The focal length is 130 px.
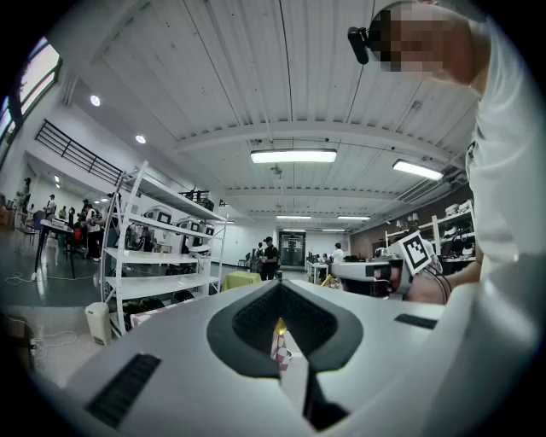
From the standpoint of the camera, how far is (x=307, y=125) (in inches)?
54.52

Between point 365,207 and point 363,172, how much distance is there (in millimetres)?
2181

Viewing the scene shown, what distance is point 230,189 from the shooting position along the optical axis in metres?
3.56

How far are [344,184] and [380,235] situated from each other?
263.5cm

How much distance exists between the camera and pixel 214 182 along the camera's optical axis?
2.99 m

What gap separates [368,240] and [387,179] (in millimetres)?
2810

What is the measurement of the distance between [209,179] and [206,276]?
2.18 metres

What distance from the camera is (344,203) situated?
3.88 m

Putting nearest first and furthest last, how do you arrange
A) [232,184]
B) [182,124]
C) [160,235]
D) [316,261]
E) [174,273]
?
[182,124], [174,273], [232,184], [160,235], [316,261]

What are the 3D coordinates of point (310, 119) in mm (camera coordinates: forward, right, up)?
(1399, 450, 1260)

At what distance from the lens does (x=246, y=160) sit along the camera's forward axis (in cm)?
233.1

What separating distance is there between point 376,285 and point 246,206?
4813 millimetres

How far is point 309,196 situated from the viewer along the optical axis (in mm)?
3189

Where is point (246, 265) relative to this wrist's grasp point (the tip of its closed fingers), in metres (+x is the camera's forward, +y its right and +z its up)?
(5.471, -1.323, -2.146)

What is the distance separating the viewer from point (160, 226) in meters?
1.22

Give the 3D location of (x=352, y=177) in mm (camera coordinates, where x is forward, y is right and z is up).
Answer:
(2531, 1691, 893)

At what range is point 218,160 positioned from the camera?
2.32m

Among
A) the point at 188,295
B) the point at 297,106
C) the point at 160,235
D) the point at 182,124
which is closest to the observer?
the point at 297,106

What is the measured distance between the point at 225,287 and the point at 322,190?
3.27 m

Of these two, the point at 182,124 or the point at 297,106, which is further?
the point at 182,124

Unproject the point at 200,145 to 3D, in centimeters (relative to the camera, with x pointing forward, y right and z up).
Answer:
(164.8, -113.8, 109.6)

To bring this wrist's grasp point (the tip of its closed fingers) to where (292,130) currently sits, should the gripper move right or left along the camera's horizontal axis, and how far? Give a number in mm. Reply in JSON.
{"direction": "right", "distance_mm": 191}

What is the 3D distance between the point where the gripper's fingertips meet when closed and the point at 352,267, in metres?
0.15

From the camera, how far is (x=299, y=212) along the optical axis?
4.85m

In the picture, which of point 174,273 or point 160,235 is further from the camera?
point 160,235

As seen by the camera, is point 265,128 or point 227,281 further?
point 227,281

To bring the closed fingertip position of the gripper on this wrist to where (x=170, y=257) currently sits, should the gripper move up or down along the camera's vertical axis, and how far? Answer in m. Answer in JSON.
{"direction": "down", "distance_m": 0.507}
